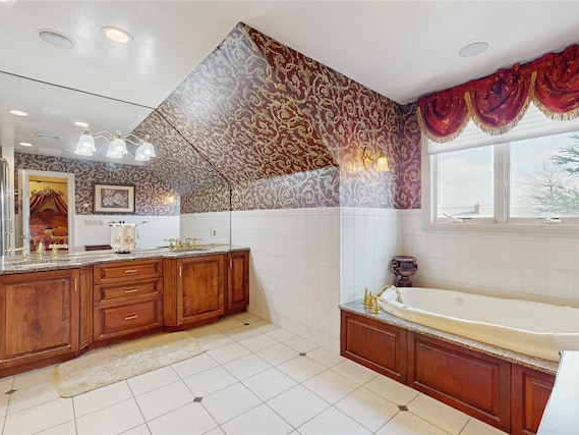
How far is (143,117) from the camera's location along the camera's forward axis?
3.10 m

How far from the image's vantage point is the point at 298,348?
2.68 meters

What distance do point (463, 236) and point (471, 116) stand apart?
1120 mm

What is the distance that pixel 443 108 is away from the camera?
8.92ft

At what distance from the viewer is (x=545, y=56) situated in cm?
208

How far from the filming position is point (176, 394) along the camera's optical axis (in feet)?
6.49

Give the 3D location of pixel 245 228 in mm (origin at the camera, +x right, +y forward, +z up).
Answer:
(-584, 3714, -149)

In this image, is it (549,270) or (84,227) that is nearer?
(549,270)

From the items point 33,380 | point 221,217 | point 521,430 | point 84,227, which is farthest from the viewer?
point 221,217

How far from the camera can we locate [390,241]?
3.08 metres

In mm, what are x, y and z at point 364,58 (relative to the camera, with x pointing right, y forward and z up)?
(596, 2206, 1257)

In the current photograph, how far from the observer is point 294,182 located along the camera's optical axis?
9.99 feet

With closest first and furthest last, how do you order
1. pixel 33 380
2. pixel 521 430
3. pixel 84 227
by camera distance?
1. pixel 521 430
2. pixel 33 380
3. pixel 84 227

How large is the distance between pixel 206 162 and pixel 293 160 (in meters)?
1.44

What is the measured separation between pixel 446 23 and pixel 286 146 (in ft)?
5.00

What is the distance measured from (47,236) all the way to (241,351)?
218 centimetres

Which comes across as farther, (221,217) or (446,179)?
(221,217)

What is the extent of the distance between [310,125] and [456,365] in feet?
6.78

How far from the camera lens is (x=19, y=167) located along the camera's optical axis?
8.61ft

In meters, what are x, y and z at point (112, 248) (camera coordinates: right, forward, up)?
(-1.89, 2.98, -0.33)

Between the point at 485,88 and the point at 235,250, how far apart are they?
304cm

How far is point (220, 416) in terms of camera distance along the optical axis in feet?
5.80
